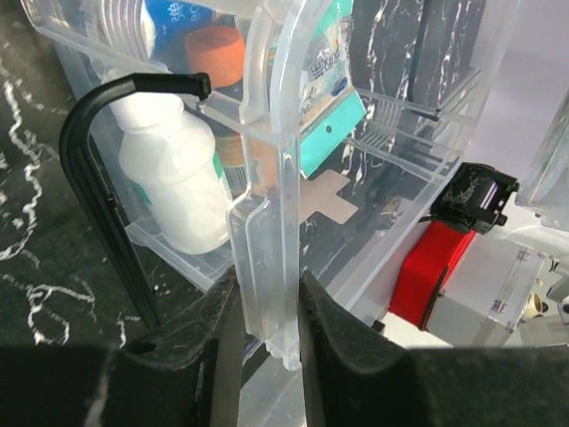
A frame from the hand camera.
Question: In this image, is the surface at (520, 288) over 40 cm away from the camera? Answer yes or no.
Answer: Yes

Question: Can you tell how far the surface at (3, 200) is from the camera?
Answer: 16.2 cm

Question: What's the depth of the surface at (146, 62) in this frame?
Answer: 12.7 cm

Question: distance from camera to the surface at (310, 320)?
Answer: 9.4 cm

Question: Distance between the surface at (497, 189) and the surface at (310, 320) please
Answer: 48.0 cm

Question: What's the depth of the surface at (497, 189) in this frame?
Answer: 49.3 cm

